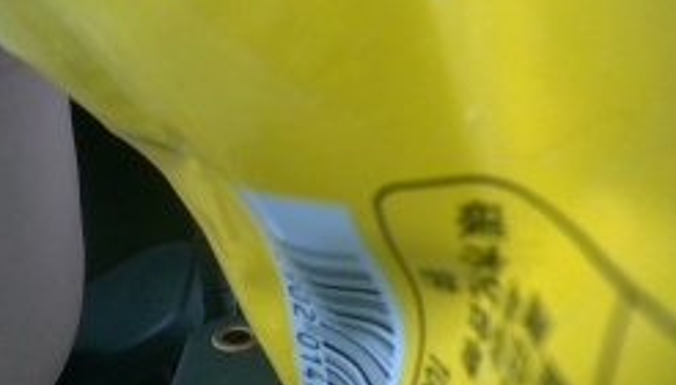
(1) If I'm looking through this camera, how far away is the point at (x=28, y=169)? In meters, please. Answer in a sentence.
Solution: The point at (x=28, y=169) sits 0.191 m from the camera.
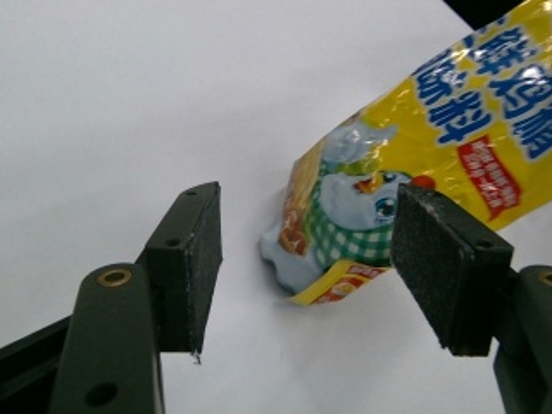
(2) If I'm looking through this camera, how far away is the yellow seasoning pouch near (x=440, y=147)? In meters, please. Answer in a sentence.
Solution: The yellow seasoning pouch near (x=440, y=147) sits 0.142 m from the camera.
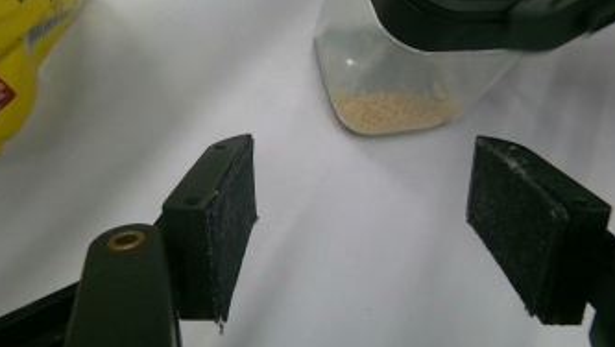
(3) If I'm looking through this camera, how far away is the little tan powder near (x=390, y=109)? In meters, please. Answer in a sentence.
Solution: The little tan powder near (x=390, y=109) sits 0.196 m from the camera.
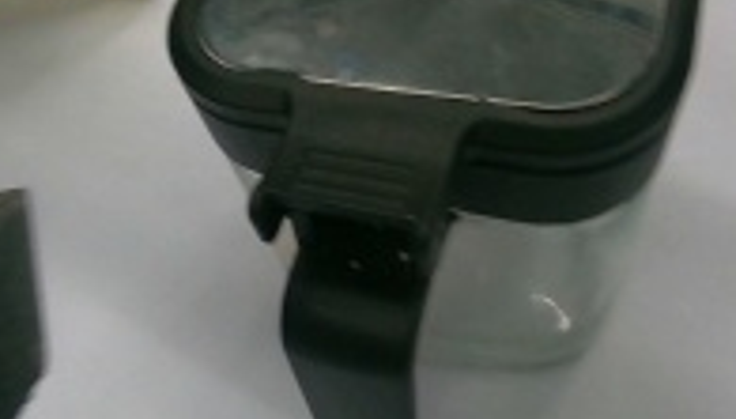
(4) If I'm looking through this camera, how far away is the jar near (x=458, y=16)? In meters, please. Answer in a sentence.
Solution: The jar near (x=458, y=16) sits 0.114 m from the camera.
